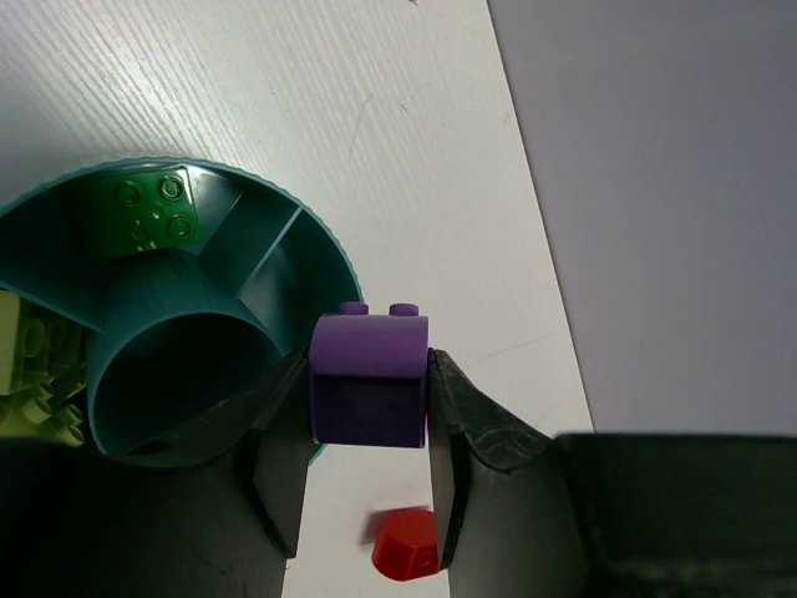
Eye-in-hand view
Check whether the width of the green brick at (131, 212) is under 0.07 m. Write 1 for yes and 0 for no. 1
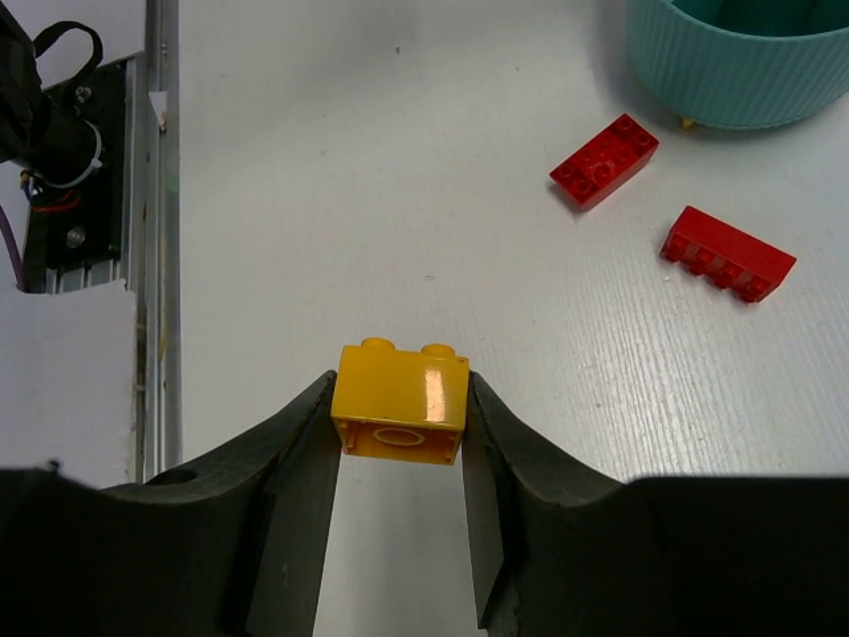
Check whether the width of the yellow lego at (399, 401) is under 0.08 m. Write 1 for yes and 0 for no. 1
